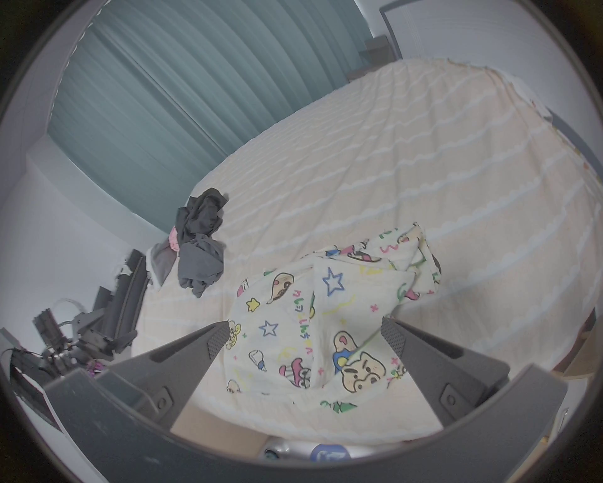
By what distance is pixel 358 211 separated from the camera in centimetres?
27.1

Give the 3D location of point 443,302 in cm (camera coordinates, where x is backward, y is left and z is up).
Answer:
(-14.4, -16.5, -7.0)

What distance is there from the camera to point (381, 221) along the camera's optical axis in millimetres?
240

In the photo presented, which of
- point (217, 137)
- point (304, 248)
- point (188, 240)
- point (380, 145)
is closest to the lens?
point (304, 248)

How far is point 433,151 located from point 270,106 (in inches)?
56.62

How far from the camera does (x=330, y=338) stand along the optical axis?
0.521 ft

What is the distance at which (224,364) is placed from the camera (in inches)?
8.11

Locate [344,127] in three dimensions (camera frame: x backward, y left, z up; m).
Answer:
(-0.459, -0.143, 0.376)

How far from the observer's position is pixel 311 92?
108.4 centimetres

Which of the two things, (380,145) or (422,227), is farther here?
(380,145)

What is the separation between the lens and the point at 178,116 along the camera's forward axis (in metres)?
1.00

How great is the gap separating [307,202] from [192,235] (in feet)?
1.41

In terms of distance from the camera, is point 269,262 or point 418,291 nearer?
point 418,291

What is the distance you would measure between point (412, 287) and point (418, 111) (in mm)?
465

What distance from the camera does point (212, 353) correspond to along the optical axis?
0.231ft

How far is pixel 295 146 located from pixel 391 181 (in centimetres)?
43.3

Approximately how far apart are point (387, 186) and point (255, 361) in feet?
1.15

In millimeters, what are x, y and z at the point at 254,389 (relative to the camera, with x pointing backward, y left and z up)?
(-169, 63, -199)

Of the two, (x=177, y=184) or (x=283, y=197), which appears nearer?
(x=283, y=197)

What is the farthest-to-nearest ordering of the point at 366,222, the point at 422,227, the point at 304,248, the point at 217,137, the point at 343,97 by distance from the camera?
the point at 217,137 > the point at 343,97 > the point at 304,248 > the point at 366,222 > the point at 422,227

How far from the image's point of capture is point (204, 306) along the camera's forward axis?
14.03 inches

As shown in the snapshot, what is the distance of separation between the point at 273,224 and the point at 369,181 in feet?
0.74

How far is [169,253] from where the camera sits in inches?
25.07
